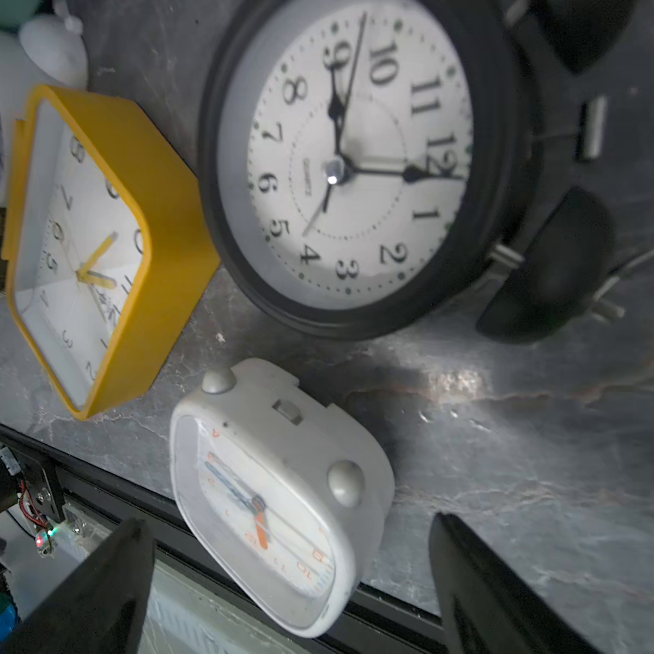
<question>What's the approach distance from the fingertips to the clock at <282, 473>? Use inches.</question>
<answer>1 in</answer>
